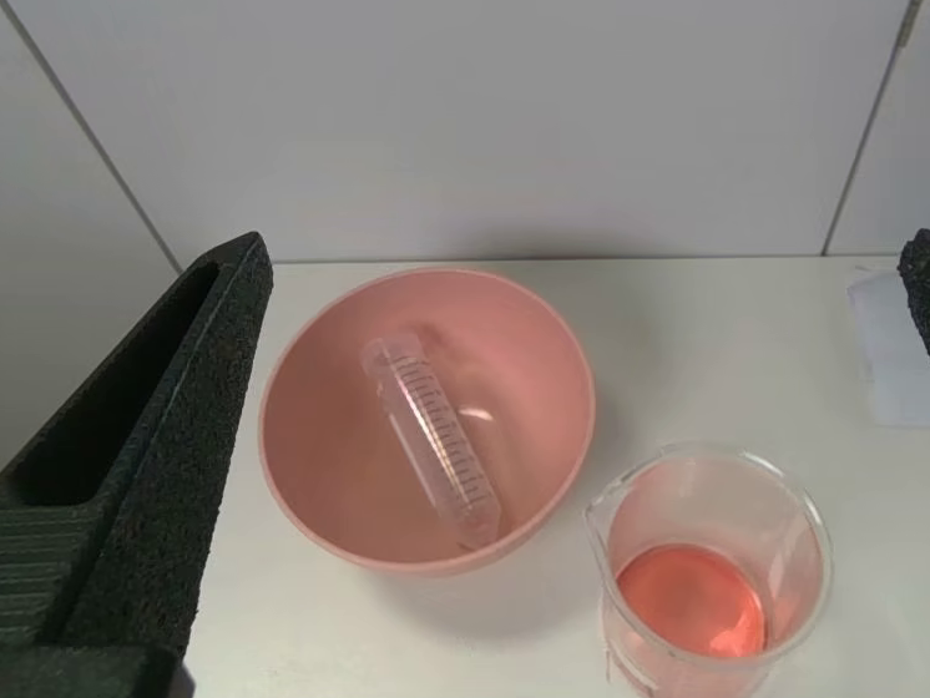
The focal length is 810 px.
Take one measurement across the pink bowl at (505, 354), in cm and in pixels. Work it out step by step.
Real span ~ 14.8 cm
Edge pixels: (261, 421), (592, 421)
Span in the image = 592 - 261 = 331 px
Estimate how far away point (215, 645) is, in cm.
37.4
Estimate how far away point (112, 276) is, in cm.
52.2
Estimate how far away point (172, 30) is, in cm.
36.4
